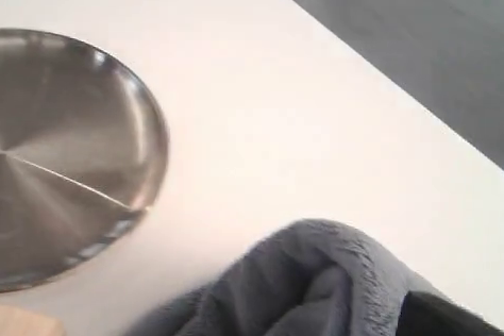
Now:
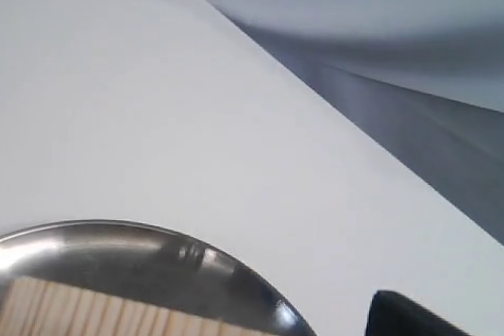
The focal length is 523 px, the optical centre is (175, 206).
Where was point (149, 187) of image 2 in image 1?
[50, 9]
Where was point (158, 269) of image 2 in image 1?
[48, 59]
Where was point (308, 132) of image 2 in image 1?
out of view
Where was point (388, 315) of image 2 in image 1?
on the gripper
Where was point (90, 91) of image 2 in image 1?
out of view
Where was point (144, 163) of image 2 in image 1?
out of view
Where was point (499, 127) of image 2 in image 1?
out of view
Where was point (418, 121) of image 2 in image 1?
out of view
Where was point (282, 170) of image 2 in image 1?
out of view
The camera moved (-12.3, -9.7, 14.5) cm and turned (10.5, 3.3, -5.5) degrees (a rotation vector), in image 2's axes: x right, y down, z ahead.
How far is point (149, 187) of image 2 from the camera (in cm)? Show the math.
Match in image 1: (50, 9)
Lens distortion: small
Corrected for the turn = (50, 9) rotated by (-10.5, -3.3, 5.5) degrees = (39, 99)
Disparity in x = 39 - 149 = -110 px
Pixels from centre = 39 - 175 = -136 px
Depth = (focal length * move right - pixels from centre * move ahead) / disparity = (523 * (-12.3) - (-136) * 14.5) / (-110) = (-6432.9 - (-1972)) / (-110) = -4460.9 / (-110) = 40.6 cm
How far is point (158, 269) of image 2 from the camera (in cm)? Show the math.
Match in image 1: (48, 59)
Lens distortion: small
Corrected for the turn = (48, 59) rotated by (-10.5, -3.3, 5.5) degrees = (31, 144)
Disparity in x = 31 - 158 = -127 px
Pixels from centre = 31 - 175 = -144 px
Depth = (focal length * move right - pixels from centre * move ahead) / disparity = (523 * (-12.3) - (-144) * 14.5) / (-127) = (-6432.9 - (-2088)) / (-127) = -4344.9 / (-127) = 34.2 cm
